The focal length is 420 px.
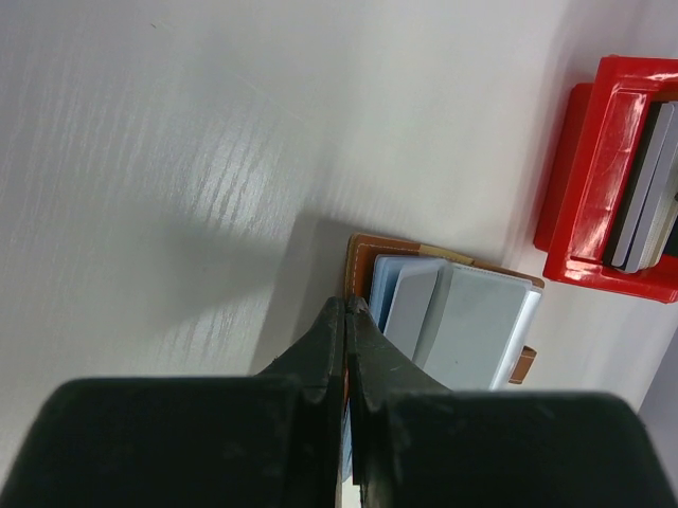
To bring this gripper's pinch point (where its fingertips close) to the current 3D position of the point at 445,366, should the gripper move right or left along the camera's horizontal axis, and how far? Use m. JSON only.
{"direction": "right", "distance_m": 0.051}

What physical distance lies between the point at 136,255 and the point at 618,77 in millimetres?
231

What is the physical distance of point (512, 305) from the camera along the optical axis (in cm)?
21.6

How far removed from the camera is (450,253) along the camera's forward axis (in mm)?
211

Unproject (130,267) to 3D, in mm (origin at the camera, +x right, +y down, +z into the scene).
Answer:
(-64, 4, 122)

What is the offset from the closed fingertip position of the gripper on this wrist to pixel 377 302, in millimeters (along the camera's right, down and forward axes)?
(12, -1, 12)

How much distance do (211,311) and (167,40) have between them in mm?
84

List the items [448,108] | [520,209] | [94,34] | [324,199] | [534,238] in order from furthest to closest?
[534,238]
[520,209]
[448,108]
[324,199]
[94,34]

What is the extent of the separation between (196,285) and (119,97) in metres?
0.060

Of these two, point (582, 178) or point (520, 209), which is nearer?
point (582, 178)

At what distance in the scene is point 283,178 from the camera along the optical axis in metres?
0.144

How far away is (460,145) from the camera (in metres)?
0.196

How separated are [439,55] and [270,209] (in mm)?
97

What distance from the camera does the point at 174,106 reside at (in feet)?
0.383

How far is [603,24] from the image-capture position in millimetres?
240

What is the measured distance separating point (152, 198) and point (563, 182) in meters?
0.228

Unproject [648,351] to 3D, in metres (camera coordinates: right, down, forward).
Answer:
(0.426, 0.136, 0.572)

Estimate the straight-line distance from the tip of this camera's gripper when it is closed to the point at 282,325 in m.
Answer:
0.031

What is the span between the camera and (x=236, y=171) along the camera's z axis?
0.134m

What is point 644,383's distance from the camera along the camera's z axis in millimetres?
625

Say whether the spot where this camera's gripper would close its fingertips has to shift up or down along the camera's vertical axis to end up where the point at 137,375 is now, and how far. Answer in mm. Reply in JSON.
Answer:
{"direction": "down", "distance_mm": 20}

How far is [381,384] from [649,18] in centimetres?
33.3

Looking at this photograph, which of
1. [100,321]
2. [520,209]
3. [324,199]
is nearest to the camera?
[100,321]

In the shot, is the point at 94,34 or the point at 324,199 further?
the point at 324,199

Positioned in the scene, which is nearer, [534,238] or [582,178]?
[582,178]

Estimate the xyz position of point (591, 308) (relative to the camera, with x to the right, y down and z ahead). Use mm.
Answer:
(225, 49, 373)

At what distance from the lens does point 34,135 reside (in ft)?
0.327
